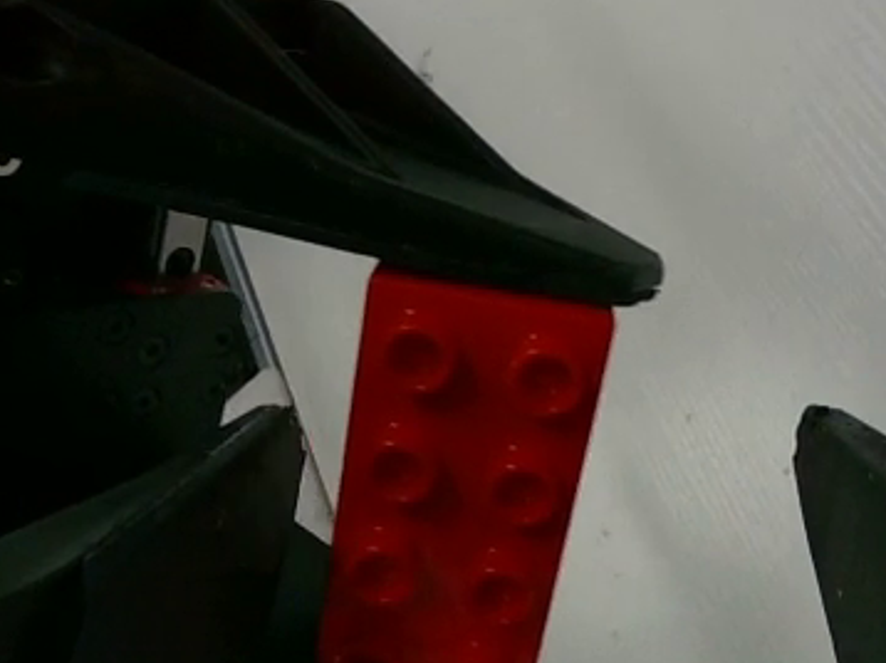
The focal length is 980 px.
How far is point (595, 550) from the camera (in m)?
0.357
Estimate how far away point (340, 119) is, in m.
0.128
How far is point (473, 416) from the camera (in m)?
0.126
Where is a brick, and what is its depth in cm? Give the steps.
Location: (466, 493)
Opposite edges: (343, 477), (570, 520)
Apparent size = sqrt((570 - 343)**2 + (520 - 477)**2) = 231 px
Real size ~ 3.1 cm
Depth = focal length * real size / apparent size = 980 * 3.1 / 231 = 13.2 cm
